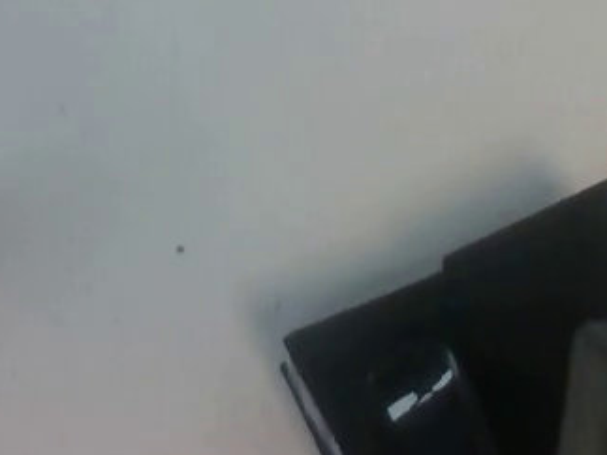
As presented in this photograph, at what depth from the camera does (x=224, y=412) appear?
41.7 cm

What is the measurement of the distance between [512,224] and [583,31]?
4.92 inches

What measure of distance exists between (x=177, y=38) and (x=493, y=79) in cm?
14.1

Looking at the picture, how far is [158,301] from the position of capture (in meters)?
0.442

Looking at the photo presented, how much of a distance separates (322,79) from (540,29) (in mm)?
97

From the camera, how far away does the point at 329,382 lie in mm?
403

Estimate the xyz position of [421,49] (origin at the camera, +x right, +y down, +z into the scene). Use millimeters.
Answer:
(52, -78, 498)

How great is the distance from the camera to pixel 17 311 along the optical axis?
44.3cm

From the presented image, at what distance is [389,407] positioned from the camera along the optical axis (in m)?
0.396

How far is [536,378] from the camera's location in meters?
0.394

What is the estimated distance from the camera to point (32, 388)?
0.426 m

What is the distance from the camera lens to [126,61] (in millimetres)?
505

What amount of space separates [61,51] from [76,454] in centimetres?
19.2

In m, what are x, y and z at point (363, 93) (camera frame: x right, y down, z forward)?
(0.026, -0.058, 0.488)

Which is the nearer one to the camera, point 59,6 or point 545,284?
point 545,284
